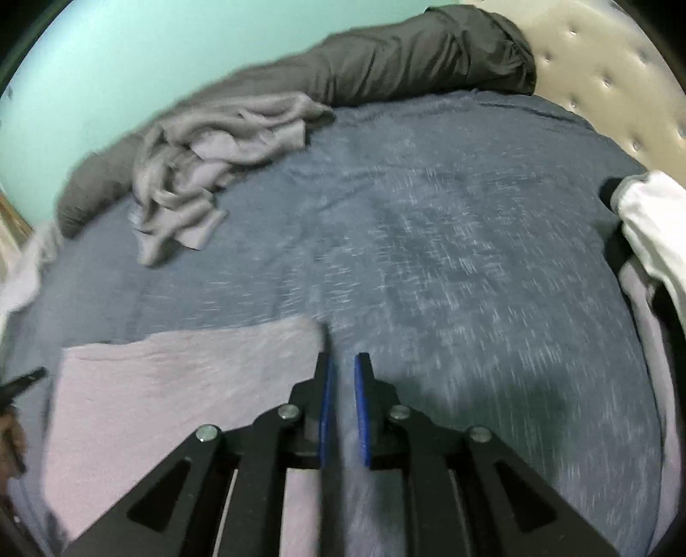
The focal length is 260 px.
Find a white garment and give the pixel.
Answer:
(652,240)

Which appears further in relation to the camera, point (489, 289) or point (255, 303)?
point (255, 303)

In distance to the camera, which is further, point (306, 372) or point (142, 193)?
point (142, 193)

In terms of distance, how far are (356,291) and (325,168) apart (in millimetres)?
232

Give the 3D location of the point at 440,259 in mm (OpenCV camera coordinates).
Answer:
(81, -29, 208)

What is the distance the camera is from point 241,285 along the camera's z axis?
24.5 cm

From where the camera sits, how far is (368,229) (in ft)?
0.823

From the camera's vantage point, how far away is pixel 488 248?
0.656 ft

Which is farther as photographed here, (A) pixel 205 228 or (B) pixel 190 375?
(A) pixel 205 228

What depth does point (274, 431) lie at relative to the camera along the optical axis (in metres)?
0.071

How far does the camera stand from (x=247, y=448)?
62 mm

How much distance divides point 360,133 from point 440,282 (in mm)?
354

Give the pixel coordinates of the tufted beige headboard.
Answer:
[600,64]

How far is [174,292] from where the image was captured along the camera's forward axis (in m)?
0.265

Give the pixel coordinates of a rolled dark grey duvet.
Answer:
(407, 56)

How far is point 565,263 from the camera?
0.166m

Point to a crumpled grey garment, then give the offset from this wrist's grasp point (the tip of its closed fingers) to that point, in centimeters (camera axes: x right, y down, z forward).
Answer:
(206, 150), offset (-25.4, -30.3, 25.8)

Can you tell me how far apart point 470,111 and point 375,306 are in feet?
1.567

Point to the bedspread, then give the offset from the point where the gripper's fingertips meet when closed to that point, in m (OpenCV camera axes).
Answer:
[472, 257], offset (0.106, -0.067, 0.070)

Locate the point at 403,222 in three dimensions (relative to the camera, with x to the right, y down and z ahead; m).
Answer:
(0.059, -0.069, 0.244)

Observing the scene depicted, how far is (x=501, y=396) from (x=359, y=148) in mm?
381

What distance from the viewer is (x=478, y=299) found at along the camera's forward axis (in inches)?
6.98
